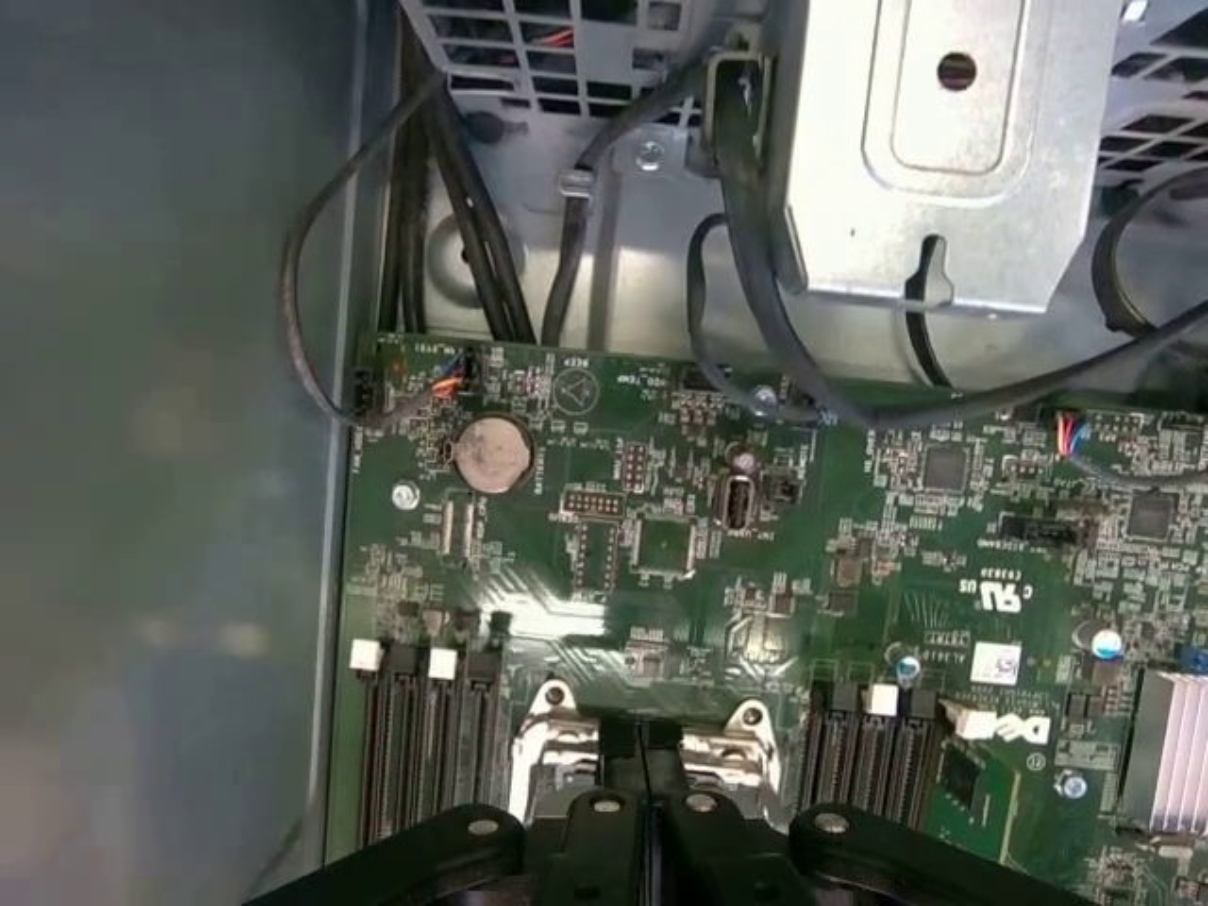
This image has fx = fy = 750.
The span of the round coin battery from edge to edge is 2 cm.
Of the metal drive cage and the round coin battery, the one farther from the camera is the round coin battery.
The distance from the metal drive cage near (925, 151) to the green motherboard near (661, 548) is 12 cm.
